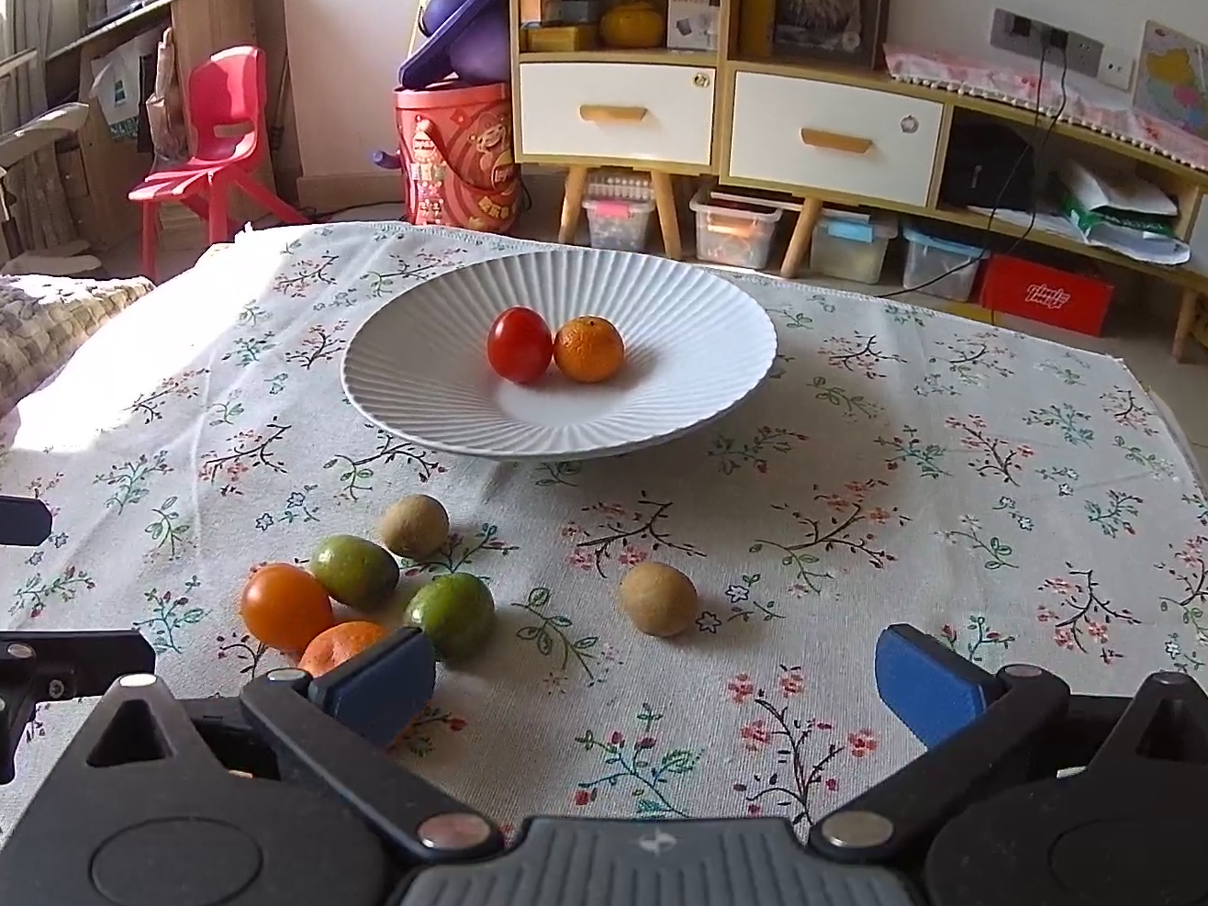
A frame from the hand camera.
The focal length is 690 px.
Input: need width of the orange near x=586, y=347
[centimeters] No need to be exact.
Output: 4 centimeters
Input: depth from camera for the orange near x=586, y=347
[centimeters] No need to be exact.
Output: 33 centimeters
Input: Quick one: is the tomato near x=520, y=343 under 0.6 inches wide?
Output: no
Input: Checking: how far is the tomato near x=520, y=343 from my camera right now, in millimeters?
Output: 330 millimeters
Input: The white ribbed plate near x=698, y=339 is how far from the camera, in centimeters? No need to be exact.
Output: 35 centimeters
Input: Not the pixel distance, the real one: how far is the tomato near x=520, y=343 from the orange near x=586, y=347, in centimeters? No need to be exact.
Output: 3 centimeters
